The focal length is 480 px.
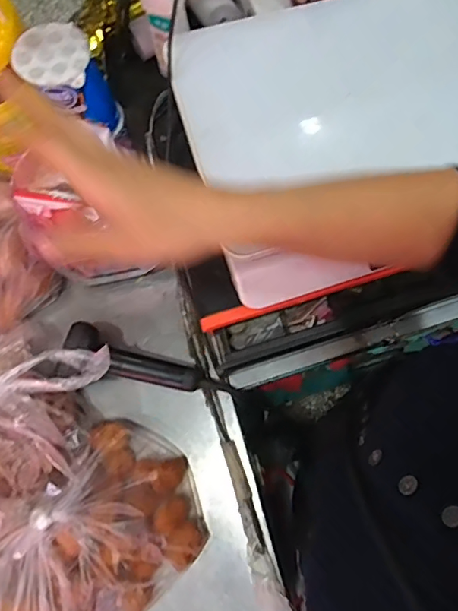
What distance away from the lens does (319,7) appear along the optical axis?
48.9cm

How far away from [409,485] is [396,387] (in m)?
0.102

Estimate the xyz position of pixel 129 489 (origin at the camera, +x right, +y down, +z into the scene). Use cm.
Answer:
(-10.0, 18.8, 53.9)

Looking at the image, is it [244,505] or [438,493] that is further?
[244,505]

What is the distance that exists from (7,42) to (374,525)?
0.515 m

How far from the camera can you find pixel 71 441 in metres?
0.526

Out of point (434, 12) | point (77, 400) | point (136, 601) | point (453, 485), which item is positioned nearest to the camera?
point (453, 485)

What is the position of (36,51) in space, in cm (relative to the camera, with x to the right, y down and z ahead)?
(-18.1, -24.3, 45.5)

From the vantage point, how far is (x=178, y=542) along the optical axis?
0.526m

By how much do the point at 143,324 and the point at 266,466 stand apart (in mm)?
317

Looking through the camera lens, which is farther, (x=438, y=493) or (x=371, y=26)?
(x=371, y=26)

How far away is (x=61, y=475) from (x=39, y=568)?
0.083 metres

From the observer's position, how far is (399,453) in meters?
0.298

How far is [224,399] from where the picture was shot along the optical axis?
59.3 centimetres

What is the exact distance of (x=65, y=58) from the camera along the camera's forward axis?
44.7cm

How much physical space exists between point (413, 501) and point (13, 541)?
40.9cm

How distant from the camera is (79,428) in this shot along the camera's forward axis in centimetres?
53.6

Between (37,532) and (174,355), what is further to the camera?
(174,355)

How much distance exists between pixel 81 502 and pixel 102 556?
0.182 ft

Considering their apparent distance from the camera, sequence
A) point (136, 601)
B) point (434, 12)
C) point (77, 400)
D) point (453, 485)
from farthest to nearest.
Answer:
point (77, 400)
point (136, 601)
point (434, 12)
point (453, 485)

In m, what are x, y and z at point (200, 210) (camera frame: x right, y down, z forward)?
(-0.015, -0.057, 0.281)

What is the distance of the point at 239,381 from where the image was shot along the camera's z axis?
0.589 m

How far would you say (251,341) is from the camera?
0.550 metres
